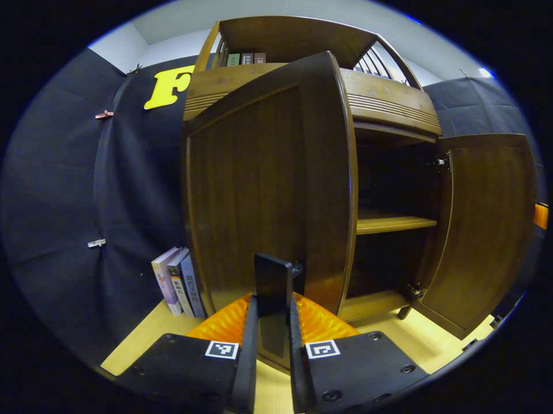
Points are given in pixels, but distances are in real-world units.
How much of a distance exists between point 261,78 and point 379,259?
0.715 m

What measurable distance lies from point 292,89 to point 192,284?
569 millimetres

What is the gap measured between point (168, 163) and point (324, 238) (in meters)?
0.765

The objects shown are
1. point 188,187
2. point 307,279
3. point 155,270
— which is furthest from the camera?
point 155,270

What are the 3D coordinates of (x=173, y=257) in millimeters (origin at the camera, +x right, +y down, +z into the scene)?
(-328, 185, 504)

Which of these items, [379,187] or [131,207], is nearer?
[379,187]

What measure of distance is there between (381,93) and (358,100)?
73 millimetres

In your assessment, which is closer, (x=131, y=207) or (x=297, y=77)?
(x=297, y=77)

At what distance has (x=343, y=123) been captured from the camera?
11.2cm

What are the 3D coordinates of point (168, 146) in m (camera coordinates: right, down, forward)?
(-0.463, -0.298, 0.658)

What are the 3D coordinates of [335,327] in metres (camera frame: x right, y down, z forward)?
(0.033, 0.075, 0.077)

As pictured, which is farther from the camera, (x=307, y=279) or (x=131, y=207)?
(x=131, y=207)

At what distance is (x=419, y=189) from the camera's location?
38.4 cm

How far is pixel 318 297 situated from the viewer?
0.144 metres

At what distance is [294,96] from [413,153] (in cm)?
44.3

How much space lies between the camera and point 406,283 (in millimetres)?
405

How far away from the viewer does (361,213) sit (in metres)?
0.477

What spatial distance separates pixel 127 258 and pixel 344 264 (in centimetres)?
99.3

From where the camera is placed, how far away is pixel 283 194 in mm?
162

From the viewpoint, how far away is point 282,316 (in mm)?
102

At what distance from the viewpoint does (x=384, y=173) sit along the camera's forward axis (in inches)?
22.28

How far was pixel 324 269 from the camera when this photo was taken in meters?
0.140

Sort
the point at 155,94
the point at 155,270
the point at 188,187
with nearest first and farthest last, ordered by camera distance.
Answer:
the point at 188,187, the point at 155,270, the point at 155,94
